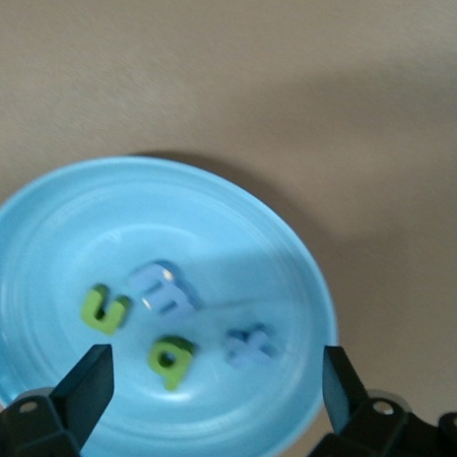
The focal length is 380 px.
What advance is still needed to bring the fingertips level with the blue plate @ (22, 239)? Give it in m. Moving straight along its axis, the tool tip reaches the level of the blue plate @ (22, 239) after 0.045 meters.
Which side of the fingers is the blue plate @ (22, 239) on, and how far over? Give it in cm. Measured sideways from the fingers, the position of the blue plate @ (22, 239) is 10.8 centimeters to the left.
